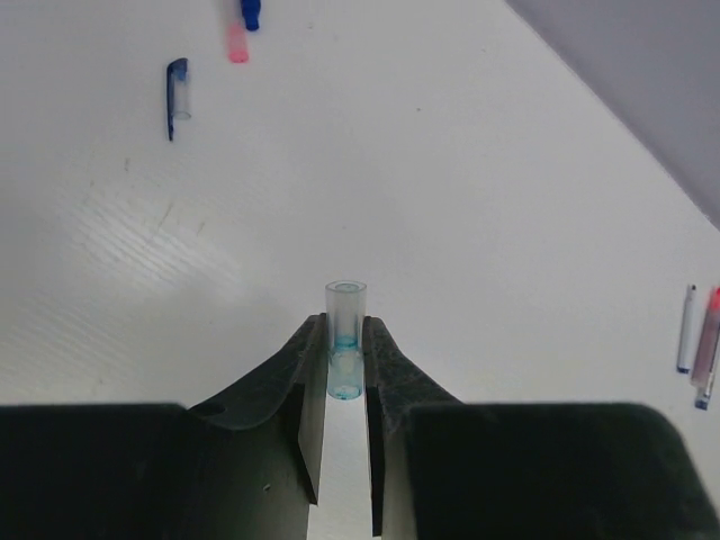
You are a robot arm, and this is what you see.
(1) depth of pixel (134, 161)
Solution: 10.1 inches
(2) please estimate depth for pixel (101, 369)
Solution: 9.7 inches
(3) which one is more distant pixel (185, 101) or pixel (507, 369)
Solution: pixel (507, 369)
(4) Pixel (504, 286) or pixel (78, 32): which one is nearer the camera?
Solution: pixel (78, 32)
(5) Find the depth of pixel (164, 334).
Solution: 10.2 inches
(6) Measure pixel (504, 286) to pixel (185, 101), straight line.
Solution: 10.4 inches
